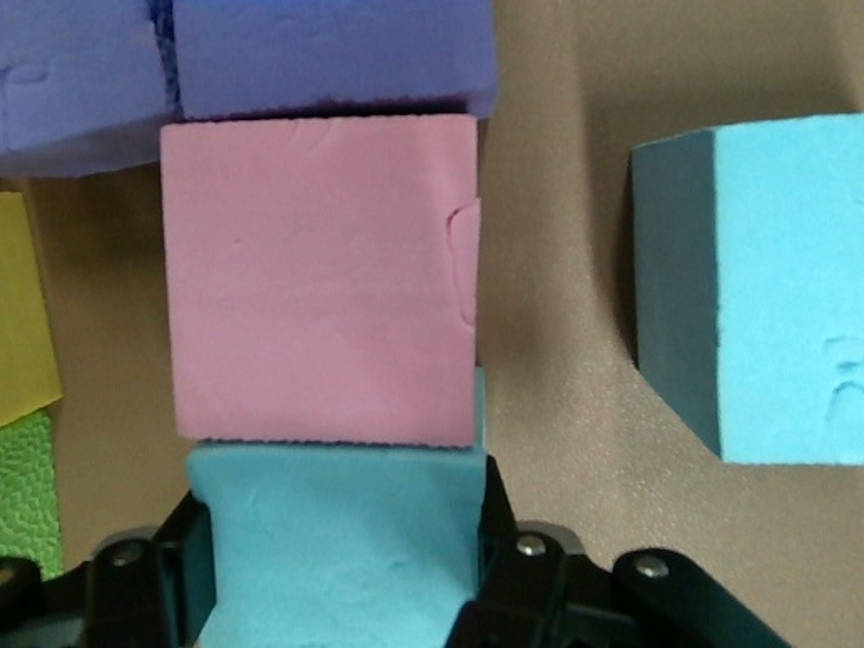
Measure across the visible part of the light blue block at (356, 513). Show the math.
Physical size: about 5.4 cm
Edge pixels: (211, 519), (482, 508)
Apparent size = sqrt((482 - 211)^2 + (519 - 508)^2) = 271 px
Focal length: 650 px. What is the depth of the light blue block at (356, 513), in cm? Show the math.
Distance from the camera = focal length * physical size / apparent size = 650 * 5.4 / 271 = 13.0 cm
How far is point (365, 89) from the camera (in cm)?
11.9
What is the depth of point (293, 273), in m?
0.123
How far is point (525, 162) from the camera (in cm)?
17.5
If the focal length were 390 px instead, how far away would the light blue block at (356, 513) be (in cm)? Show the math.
Distance from the camera = focal length * physical size / apparent size = 390 * 5.4 / 271 = 7.8 cm
